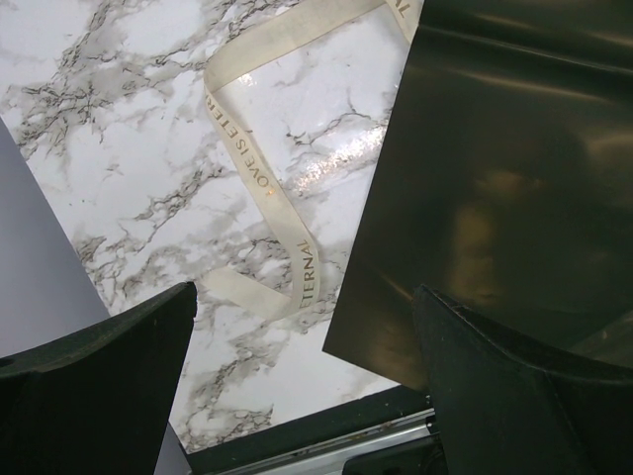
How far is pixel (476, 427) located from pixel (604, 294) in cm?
23.3 cm
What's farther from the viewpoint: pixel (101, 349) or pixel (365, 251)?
pixel (365, 251)
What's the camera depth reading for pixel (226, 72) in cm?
30.2 cm
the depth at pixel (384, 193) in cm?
28.9 cm
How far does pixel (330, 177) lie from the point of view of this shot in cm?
29.8 cm
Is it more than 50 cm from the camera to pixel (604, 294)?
no
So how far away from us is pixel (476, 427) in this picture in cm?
9.1 cm
